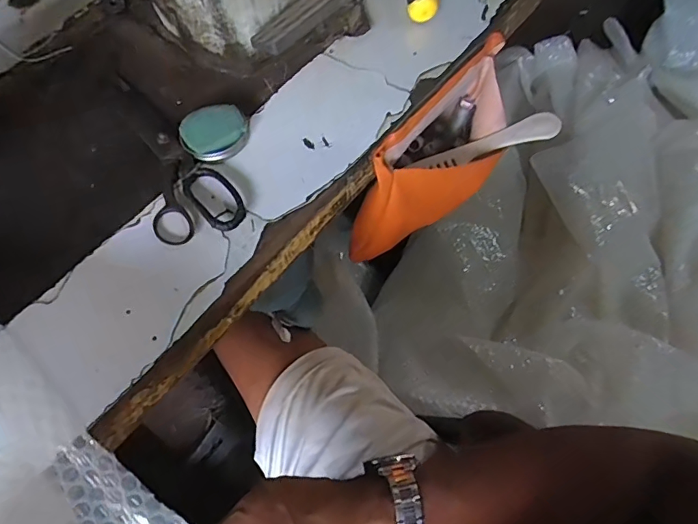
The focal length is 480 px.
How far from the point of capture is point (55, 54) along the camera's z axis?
0.432 m

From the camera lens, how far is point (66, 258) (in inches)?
13.95

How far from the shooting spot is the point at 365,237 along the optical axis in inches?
21.57

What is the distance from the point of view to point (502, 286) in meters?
0.887

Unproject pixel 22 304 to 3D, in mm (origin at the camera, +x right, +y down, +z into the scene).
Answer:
(-230, 30, 336)

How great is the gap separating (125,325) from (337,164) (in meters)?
0.203

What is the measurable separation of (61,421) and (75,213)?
0.157 metres

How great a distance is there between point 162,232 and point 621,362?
0.771 m

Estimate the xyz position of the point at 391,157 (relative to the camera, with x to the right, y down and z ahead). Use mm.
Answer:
(39, -95, 437)

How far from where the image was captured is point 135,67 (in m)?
0.431

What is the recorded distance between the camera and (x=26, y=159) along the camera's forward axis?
1.286ft

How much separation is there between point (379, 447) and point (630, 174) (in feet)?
2.829

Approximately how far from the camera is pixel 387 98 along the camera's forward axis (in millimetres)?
427

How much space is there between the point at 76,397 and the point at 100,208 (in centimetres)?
14.5

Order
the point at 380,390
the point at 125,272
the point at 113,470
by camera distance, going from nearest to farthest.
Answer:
the point at 113,470, the point at 125,272, the point at 380,390

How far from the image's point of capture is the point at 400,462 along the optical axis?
346 mm

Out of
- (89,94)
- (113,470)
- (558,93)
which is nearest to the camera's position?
(113,470)

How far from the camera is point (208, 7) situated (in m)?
0.367

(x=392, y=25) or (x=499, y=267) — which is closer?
(x=392, y=25)

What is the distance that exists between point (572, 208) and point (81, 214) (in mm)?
794

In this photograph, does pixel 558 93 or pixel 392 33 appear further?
pixel 558 93

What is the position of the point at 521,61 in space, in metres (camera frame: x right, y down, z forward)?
(0.415, -0.482, 1.147)

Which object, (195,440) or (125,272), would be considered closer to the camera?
(125,272)
